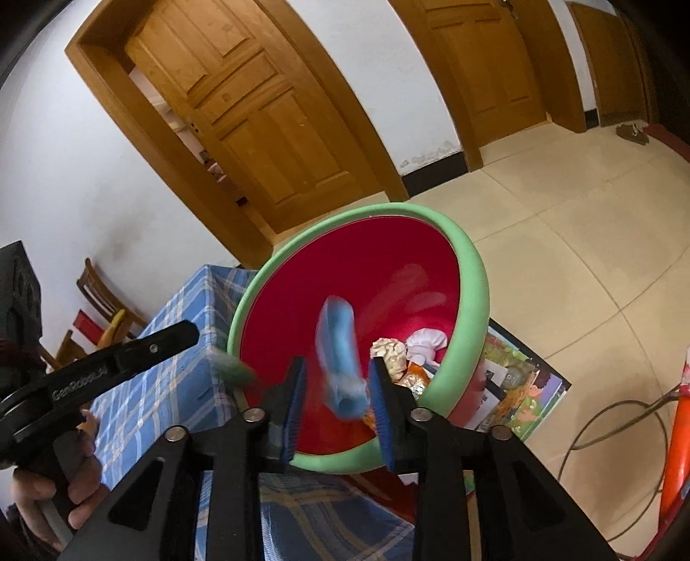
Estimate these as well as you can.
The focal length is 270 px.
Input: what depth is the spot at (469, 96) at
(Unit: mm)
Output: approximately 1025 millimetres
Input: The spot at (303, 141) is how far from the camera, in mm?
Output: approximately 1236 millimetres
Input: From the camera, how far is the spot at (214, 85), in mm?
Output: approximately 971 millimetres
Input: Which is further into the scene, the spot at (144, 287) or the spot at (469, 320)?
Output: the spot at (144, 287)
Input: depth from camera for the spot at (193, 248)
(Unit: mm)
Output: approximately 1356 millimetres
Input: Find the distance between the spot at (374, 441) and the camera. (Unit: mm)
Output: approximately 127 millimetres
